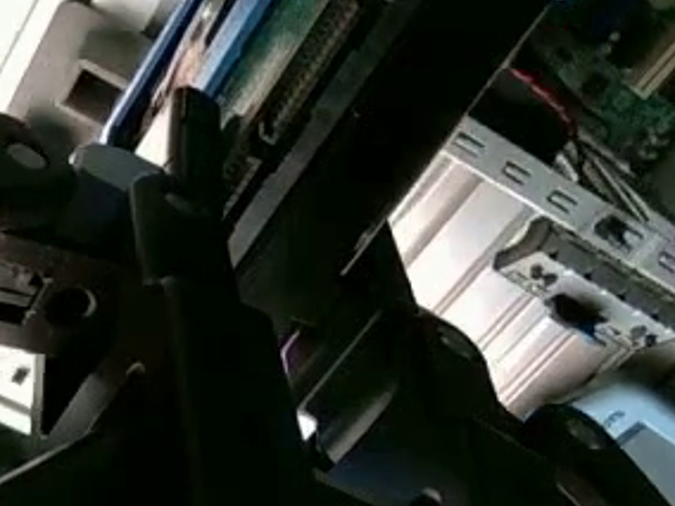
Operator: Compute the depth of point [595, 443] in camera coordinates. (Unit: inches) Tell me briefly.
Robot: I'd estimate 5.1 inches.
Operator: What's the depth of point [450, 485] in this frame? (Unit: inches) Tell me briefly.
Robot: Its depth is about 4.0 inches.
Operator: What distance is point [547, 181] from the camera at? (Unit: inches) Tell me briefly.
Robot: About 14.0 inches from the camera.
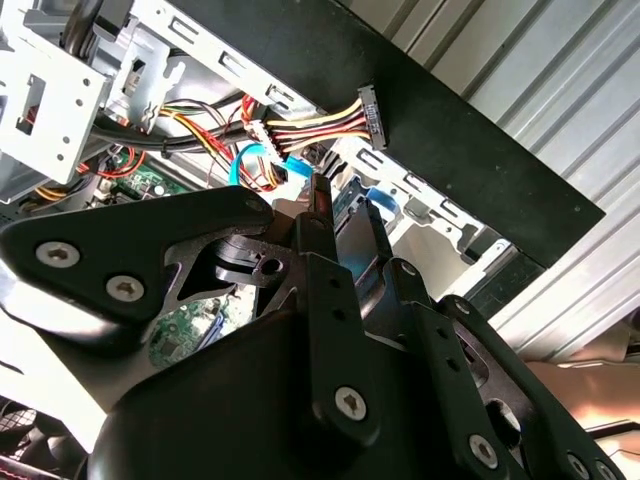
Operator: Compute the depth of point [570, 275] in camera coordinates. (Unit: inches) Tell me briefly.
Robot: I'd estimate 15.7 inches.
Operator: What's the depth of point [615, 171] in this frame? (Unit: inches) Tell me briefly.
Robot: Its depth is about 13.7 inches.
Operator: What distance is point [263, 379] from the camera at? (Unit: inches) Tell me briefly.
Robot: About 2.7 inches from the camera.
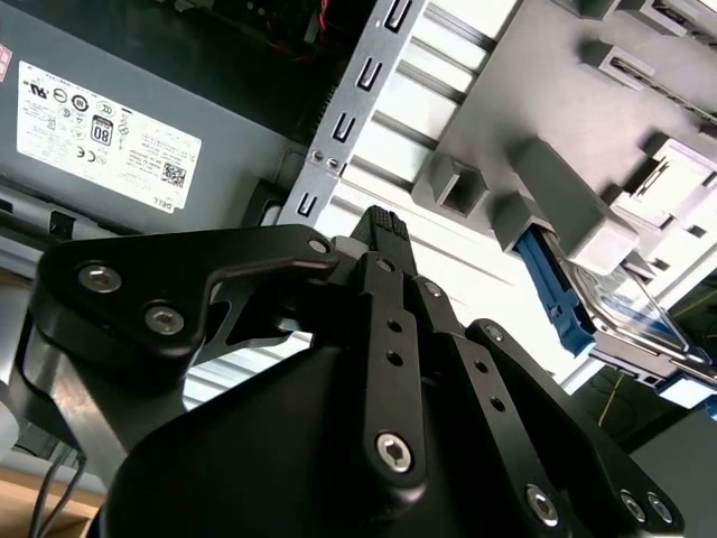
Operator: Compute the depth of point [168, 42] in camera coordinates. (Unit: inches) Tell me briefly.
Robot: I'd estimate 8.7 inches.
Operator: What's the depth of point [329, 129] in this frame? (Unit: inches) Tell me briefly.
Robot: Its depth is about 6.9 inches.
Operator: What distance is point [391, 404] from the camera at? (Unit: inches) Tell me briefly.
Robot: About 2.9 inches from the camera.
